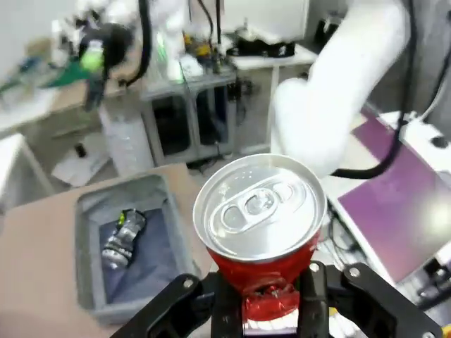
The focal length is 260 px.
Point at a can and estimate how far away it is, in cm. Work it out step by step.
Position in the image: (261, 209)
Edge pixels: (210, 253), (321, 186)
Size in pixels = √((321 - 210)² + (253 - 186)²) = 130 px
True size ≈ 4.8 cm
Depth = focal length · true size / size in pixels = 260 · 4.8 / 130 = 9.6 cm
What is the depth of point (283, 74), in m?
1.672
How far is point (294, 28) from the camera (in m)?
3.081
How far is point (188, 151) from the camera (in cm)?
195.5
